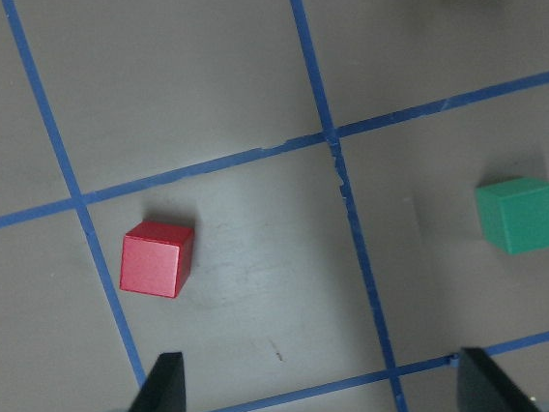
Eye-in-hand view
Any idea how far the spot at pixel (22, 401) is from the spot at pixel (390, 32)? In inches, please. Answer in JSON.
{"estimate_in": 20.0}
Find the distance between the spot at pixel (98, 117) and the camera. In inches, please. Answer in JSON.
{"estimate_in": 15.9}
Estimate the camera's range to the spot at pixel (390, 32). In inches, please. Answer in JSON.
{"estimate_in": 14.9}
